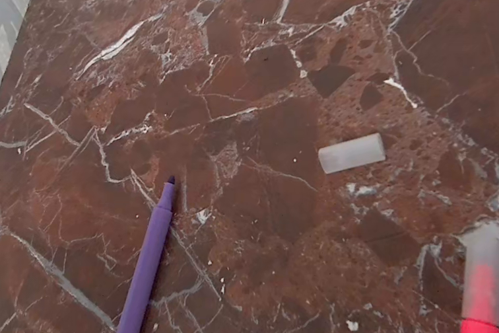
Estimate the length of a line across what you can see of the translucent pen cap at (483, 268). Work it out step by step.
True size ≈ 4.5 cm
Opposite edges: (483, 224), (483, 321)
Size in the image = 321 - 224 = 97 px
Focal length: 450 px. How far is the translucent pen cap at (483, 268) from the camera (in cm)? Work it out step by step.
Depth = focal length × true size / size in the image = 450 × 4.5 / 97 = 20.9 cm
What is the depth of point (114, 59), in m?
0.469
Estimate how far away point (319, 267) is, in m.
0.263
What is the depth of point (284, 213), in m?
0.290
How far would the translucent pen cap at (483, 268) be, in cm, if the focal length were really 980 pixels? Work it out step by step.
Depth = focal length × true size / size in the image = 980 × 4.5 / 97 = 45.5 cm
